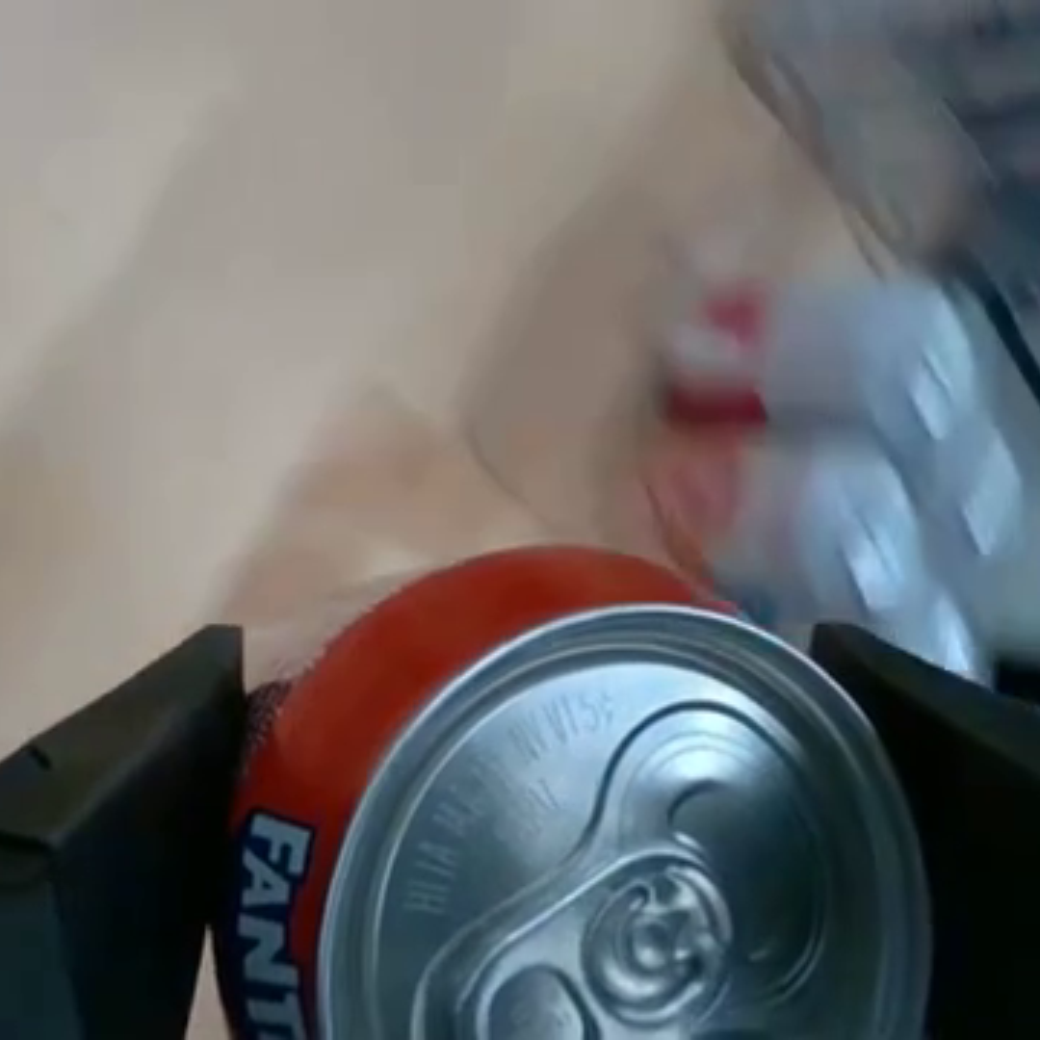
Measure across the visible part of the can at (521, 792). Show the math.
Actual size ≈ 6.2 cm
Endpoints: (240, 794), (899, 790)
Size in pixels = √((899 − 240)² + (794 − 790)²) = 659 px
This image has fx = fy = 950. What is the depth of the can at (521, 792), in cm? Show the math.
Distance = focal length × actual size ÷ size in pixels = 950 × 6.2 ÷ 659 = 8.9 cm
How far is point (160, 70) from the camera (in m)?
0.30
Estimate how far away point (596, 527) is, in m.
0.43
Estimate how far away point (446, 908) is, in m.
0.08
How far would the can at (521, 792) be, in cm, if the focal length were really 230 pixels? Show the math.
Distance = focal length × actual size ÷ size in pixels = 230 × 6.2 ÷ 659 = 2.2 cm
